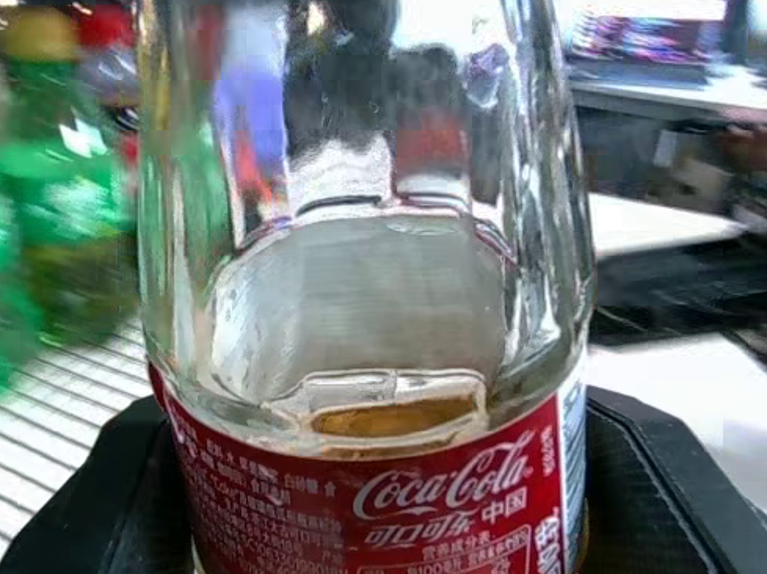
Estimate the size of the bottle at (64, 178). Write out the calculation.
Actual size ≈ 15.5 cm
Opposite edges: (23, 10), (104, 337)
Size in the image = sqrt((104 - 23)^2 + (337 - 10)^2) = 337 px
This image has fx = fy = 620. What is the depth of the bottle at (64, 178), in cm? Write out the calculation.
Depth = focal length * actual size / size in the image = 620 * 15.5 / 337 = 28.5 cm
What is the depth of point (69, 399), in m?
0.299
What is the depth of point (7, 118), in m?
0.272
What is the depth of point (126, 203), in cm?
30.9
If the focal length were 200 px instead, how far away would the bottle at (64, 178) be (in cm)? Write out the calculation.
Depth = focal length * actual size / size in the image = 200 * 15.5 / 337 = 9.2 cm
